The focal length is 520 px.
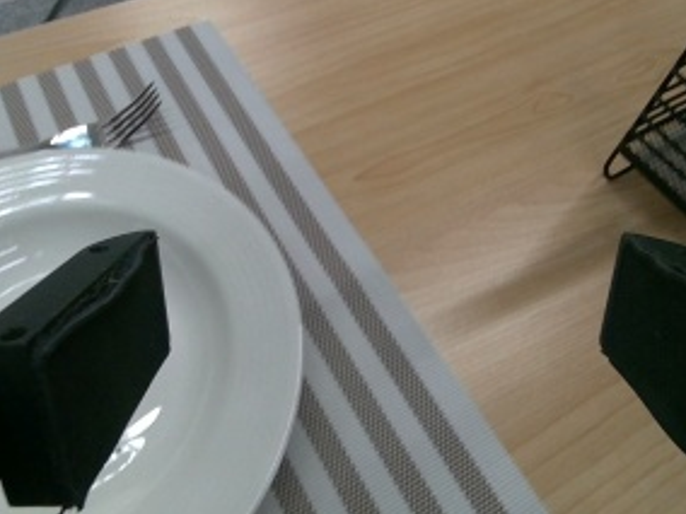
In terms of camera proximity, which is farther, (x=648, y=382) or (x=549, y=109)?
(x=549, y=109)

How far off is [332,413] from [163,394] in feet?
0.24

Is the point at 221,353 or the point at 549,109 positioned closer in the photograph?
the point at 221,353

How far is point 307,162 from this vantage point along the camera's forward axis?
30.1cm

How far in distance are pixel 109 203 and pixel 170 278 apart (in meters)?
0.04

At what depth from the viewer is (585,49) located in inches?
14.01

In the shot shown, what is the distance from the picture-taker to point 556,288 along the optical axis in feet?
0.86

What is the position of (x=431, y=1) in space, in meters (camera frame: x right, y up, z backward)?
(0.064, 0.185, -0.378)

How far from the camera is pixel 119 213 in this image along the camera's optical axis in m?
0.25

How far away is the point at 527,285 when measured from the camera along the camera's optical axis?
0.26 m

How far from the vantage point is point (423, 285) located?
0.862ft

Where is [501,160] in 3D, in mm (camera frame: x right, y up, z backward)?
(93, 56, -305)

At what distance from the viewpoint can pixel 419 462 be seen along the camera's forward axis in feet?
0.72

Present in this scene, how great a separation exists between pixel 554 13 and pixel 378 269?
0.25 metres

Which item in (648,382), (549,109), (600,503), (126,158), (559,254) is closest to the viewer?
(648,382)

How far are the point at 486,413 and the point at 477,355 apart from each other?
0.089 ft

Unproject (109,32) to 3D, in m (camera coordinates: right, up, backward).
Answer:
(-0.156, 0.151, -0.352)

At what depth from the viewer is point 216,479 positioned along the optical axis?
188mm

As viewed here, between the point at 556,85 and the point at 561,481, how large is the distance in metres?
0.24

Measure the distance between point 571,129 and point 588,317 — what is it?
0.415 ft

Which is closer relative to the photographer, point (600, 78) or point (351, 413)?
point (351, 413)

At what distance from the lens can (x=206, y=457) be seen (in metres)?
0.20

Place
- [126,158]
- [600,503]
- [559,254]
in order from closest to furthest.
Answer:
[600,503] → [126,158] → [559,254]
